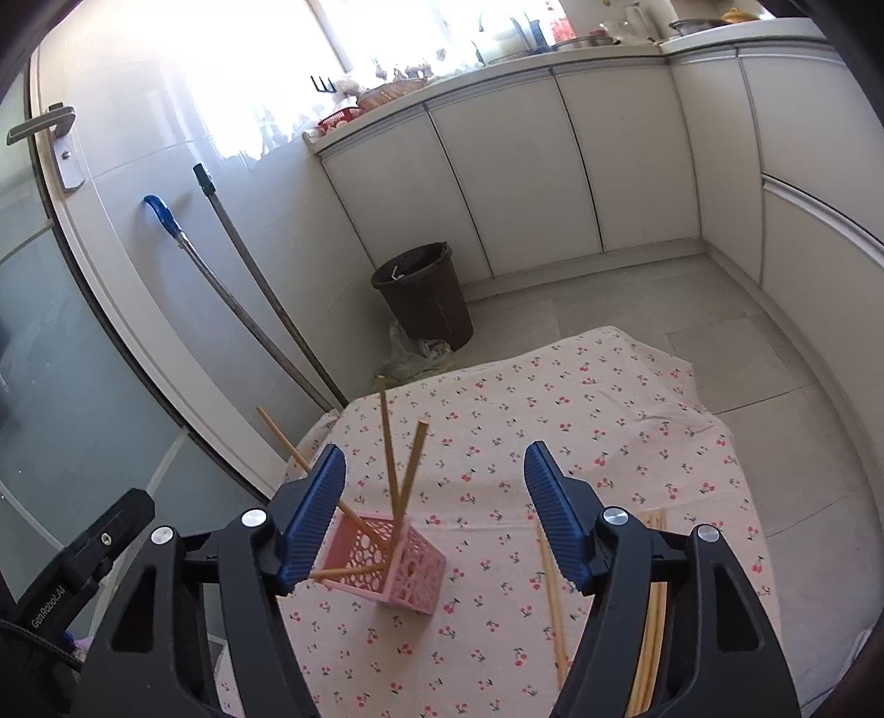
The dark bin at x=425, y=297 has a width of 21.7 centimetres.
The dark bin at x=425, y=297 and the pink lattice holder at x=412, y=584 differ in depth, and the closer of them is the pink lattice holder.
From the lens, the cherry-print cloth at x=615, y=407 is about 36.8 centimetres away.
